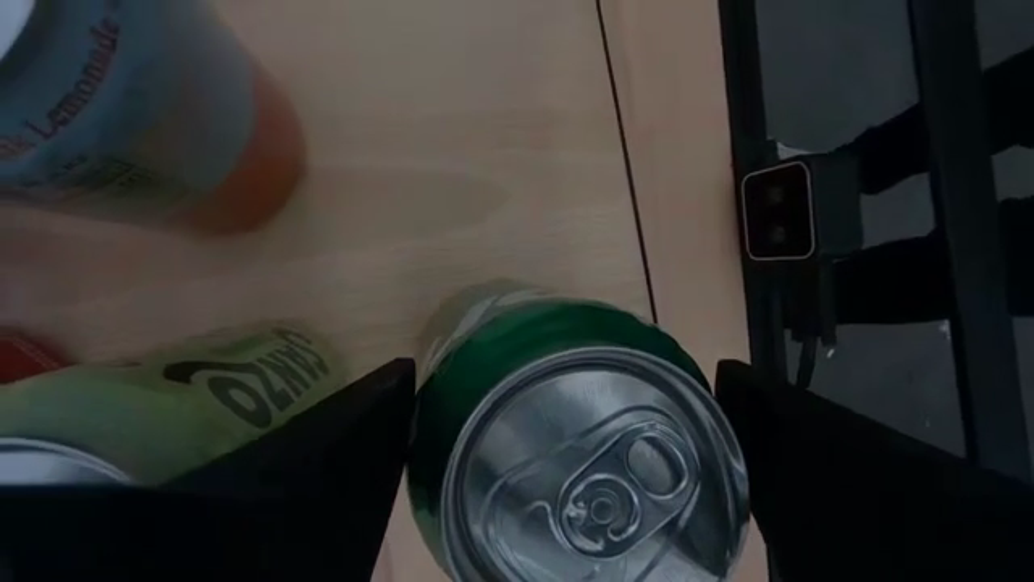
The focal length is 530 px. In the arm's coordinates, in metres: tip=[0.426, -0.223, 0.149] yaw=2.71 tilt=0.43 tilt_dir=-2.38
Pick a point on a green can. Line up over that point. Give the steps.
Green can: pixel (582, 471)
Going straight down, the gripper lands at: (568, 387)
Error right in the image ≈ -0.003 m
Error up in the image ≈ -0.011 m
Image right, in the arm's axes = (cos(yaw), sin(yaw)) = (cos(2.71), sin(2.71)) = (-0.908, 0.418)
Image up, in the arm's axes = (-sin(yaw), cos(yaw)) = (-0.418, -0.908)
Move = error right · image right + error up · image up = -0.003 · (-0.908, 0.418) + (-0.011) · (-0.418, -0.908) = (0.007, 0.009) m
New position = tip + move = (0.426, -0.223) + (0.007, 0.009) = (0.433, -0.214) m
Distance to move = √(0.007² + 0.009²) = 0.011 m
Lined up to begin with (within 0.02 m)? 0.011 < 0.02, so yes
